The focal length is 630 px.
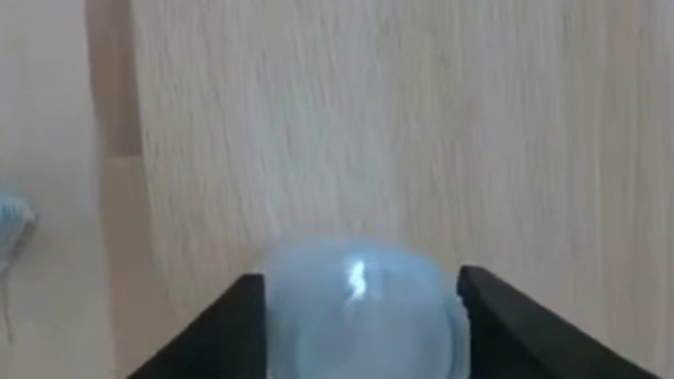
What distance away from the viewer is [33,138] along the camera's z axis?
0.903ft

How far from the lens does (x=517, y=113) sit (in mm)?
170

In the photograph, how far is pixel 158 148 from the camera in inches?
5.78

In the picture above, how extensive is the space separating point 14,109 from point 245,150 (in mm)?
176

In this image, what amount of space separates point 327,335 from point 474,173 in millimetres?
84

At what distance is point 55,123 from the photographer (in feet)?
0.913

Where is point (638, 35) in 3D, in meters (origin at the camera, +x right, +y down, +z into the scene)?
(0.082, -0.042, 0.180)

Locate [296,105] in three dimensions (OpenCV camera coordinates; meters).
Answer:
(-0.010, -0.020, 0.155)

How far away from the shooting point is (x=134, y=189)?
285mm

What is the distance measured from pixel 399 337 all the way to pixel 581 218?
0.096 meters

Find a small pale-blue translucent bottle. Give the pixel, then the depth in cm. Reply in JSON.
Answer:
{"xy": [364, 350], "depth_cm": 9.4}

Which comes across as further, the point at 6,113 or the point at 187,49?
the point at 6,113

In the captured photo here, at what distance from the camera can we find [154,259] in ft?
0.476

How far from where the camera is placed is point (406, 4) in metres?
0.164

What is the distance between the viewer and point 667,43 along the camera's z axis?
0.596 ft

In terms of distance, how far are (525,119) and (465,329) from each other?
8.6cm

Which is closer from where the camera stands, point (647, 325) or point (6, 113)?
point (647, 325)

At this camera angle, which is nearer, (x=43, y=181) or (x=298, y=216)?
(x=298, y=216)
